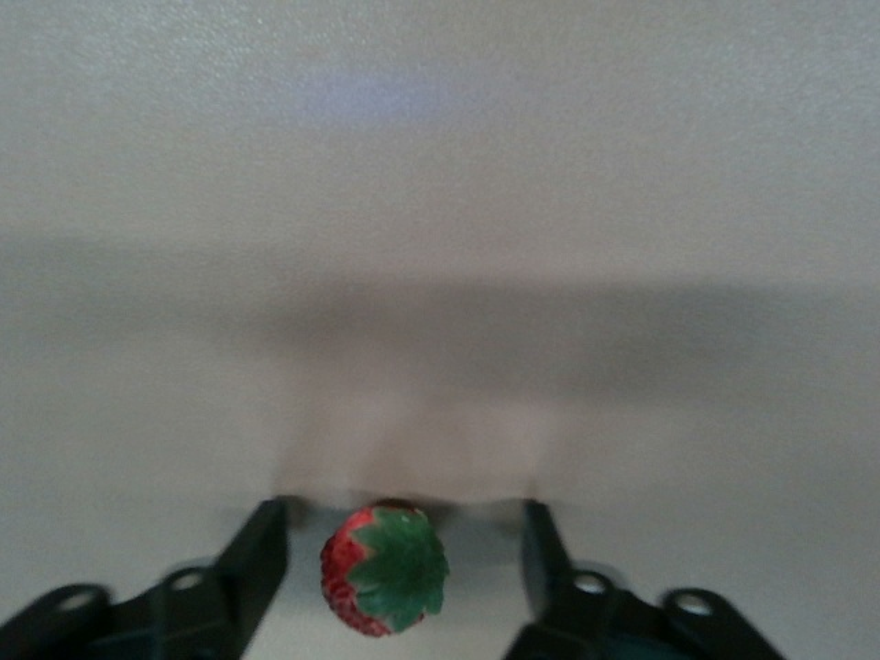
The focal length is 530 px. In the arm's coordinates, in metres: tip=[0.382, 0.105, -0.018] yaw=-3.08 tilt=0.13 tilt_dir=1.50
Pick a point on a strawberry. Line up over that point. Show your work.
Strawberry: at (387, 567)
Going straight down, the gripper lands at: (408, 525)
Offset right in the image ≈ -0.003 m
Offset up in the image ≈ 0.009 m, after correcting for the viewing angle (in raw pixels, the point is below the landing spot)
Image right, in the arm's axes = (cos(yaw), sin(yaw)) = (cos(-3.08), sin(-3.08)) = (-0.998, -0.062)
Image up, in the arm's axes = (-sin(yaw), cos(yaw)) = (0.062, -0.998)
Move = offset right * image right + offset up * image up = -0.003 * (-0.998, -0.062) + 0.009 * (0.062, -0.998) = (0.004, -0.009) m
Target = tip + move = (0.382, 0.105) + (0.004, -0.009) = (0.386, 0.096) m
Length of the move = sqrt(0.004^2 + (-0.009)^2) = 0.010 m
Lined up before moving (within 0.02 m)? 0.010 < 0.02, so yes
